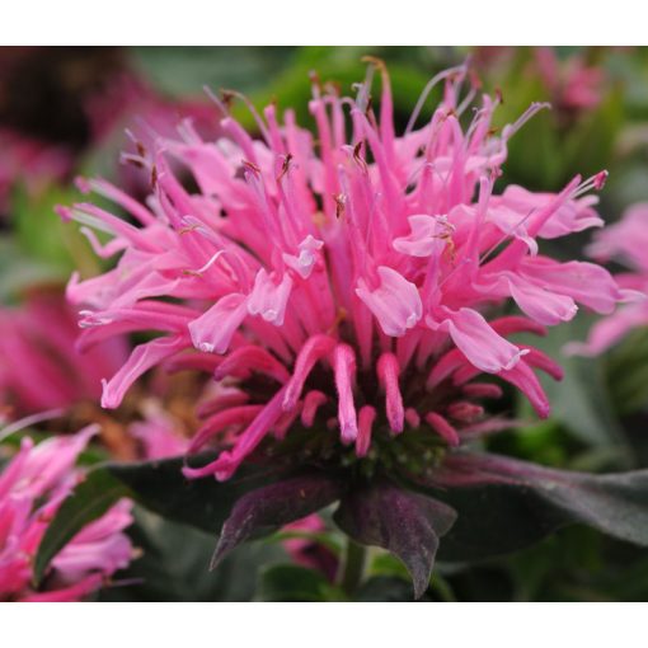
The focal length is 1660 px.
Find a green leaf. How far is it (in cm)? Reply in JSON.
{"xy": [151, 496], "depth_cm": 18.1}
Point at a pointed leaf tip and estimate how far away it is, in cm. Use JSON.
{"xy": [275, 508], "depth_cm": 16.8}
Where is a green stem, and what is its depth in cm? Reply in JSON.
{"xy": [352, 567], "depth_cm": 18.6}
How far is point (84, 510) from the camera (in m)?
0.18
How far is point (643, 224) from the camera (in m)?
0.24
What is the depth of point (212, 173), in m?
0.18
